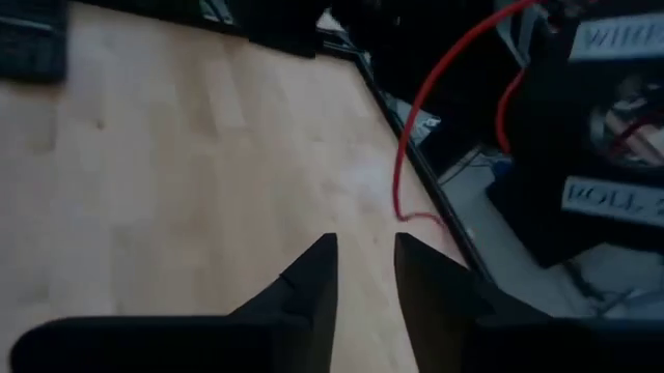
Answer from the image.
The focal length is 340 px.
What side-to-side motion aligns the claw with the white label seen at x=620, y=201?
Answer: 6.5 centimeters right.
